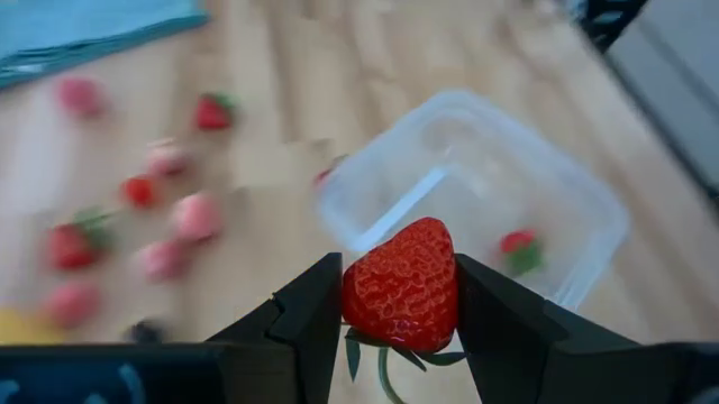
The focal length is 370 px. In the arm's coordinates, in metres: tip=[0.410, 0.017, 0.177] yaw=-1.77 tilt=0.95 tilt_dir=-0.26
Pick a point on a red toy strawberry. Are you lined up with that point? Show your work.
Red toy strawberry: at (401, 286)
Going straight down, the gripper lands at: (396, 268)
Gap right in the image ≈ -0.002 m
Gap up in the image ≈ -0.012 m
Image right, in the arm's axes = (cos(yaw), sin(yaw)) = (cos(-1.77), sin(-1.77)) = (-0.198, -0.980)
Image up, in the arm's axes = (-sin(yaw), cos(yaw)) = (0.980, -0.198)
Move = gap right × image right + gap up × image up = -0.002 × (-0.198, -0.980) + (-0.012) × (0.980, -0.198) = (-0.011, 0.004) m
Target = tip + move = (0.410, 0.017) + (-0.011, 0.004) = (0.399, 0.021) m
Length of the move = √((-0.011)² + 0.004²) = 0.012 m
Lined up (within 0.02 m)? 0.012 < 0.02, so yes
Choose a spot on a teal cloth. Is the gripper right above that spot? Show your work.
Teal cloth: at (90, 28)
Going straight down, the gripper lands at: (396, 268)
Gap right in the image ≈ -0.276 m
Gap up in the image ≈ 0.308 m
Image right, in the arm's axes = (cos(yaw), sin(yaw)) = (cos(-1.77), sin(-1.77)) = (-0.198, -0.980)
Image up, in the arm's axes = (-sin(yaw), cos(yaw)) = (0.980, -0.198)
Move = gap right × image right + gap up × image up = -0.276 × (-0.198, -0.980) + 0.308 × (0.980, -0.198) = (0.356, 0.209) m
Target = tip + move = (0.410, 0.017) + (0.356, 0.209) = (0.766, 0.226) m
Length of the move = √(0.356² + 0.209²) = 0.413 m
Lined up (within 0.02 m)? 0.413 ≥ 0.02, so no
